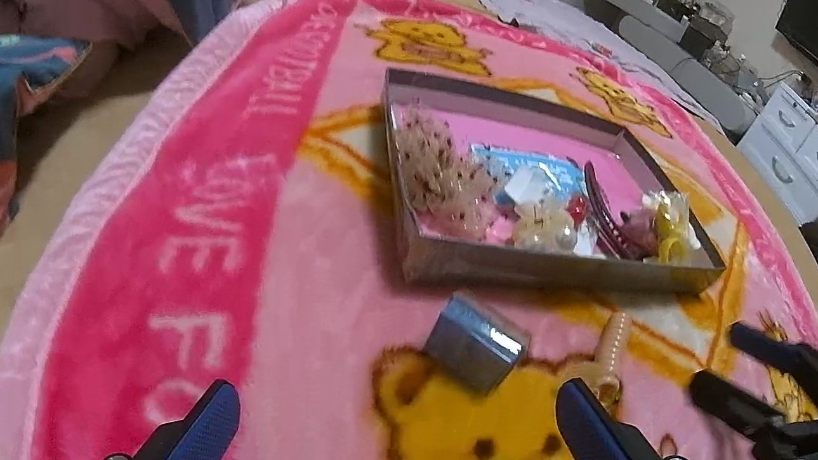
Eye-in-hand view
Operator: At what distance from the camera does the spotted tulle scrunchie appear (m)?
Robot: 0.249m.
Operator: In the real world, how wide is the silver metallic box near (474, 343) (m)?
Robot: 0.041m.
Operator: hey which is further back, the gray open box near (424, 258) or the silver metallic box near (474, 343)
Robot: The gray open box.
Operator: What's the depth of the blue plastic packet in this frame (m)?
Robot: 0.335m.
